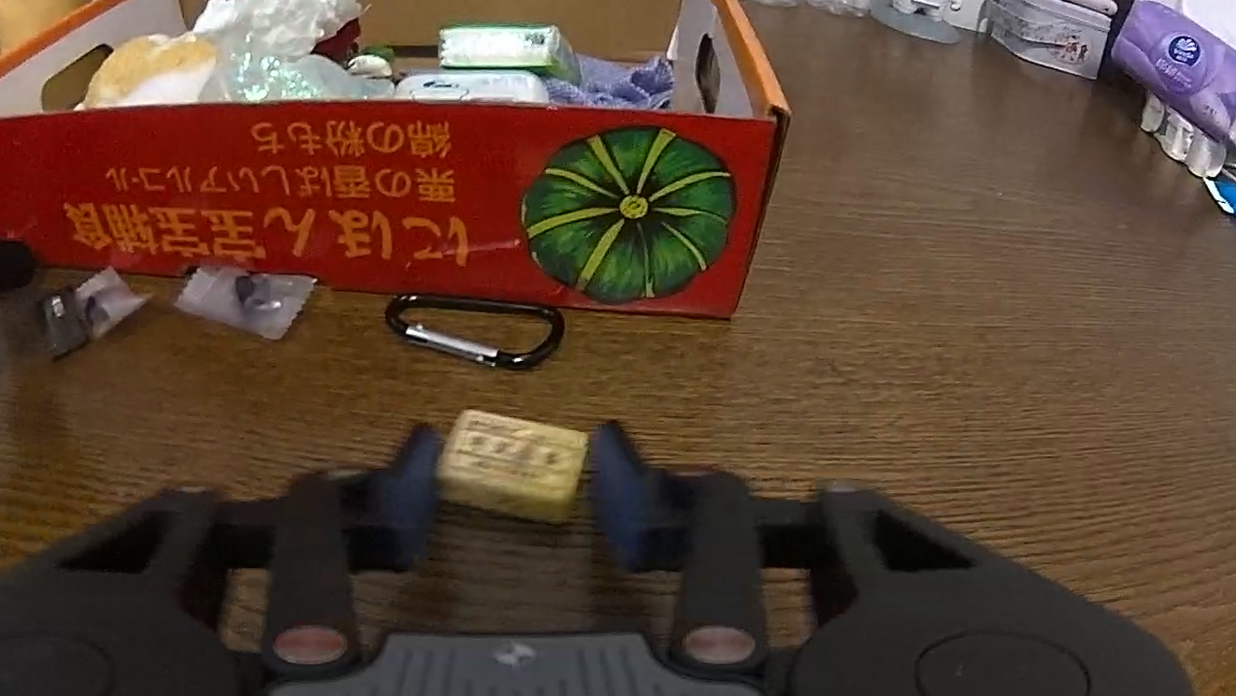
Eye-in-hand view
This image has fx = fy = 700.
depth from camera for the cream eraser at [503, 465]
Answer in mm. Roughly is fine. Digits only.
147
depth from camera for the carabiner at [420, 334]
Answer in mm. Roughly is fine. Digits only.
206
depth from camera for the box at [524, 203]
Answer in mm. Roughly is fine. Digits only.
194
depth from camera for the purple cloth at [611, 84]
Answer in mm. Roughly is fine. Digits only.
284
What's your best estimate of how long the carabiner at [420, 334] is? Answer in mm. Roughly is fine. Digits only.
53
